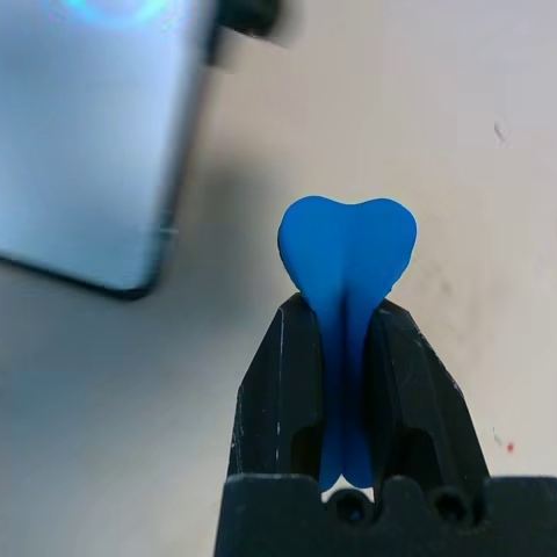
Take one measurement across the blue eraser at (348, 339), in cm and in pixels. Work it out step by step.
True size ≈ 6.1 cm
Opposite edges: (348, 204), (348, 478)
Size in pixels = 478 − 204 = 274 px
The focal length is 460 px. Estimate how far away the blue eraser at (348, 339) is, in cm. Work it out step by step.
Distance = focal length × true size / size in pixels = 460 × 6.1 / 274 = 10.2 cm
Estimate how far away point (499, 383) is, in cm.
17.1
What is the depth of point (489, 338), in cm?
17.2
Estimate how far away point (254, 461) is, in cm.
7.1
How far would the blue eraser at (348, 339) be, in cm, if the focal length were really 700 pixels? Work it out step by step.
Distance = focal length × true size / size in pixels = 700 × 6.1 / 274 = 15.6 cm
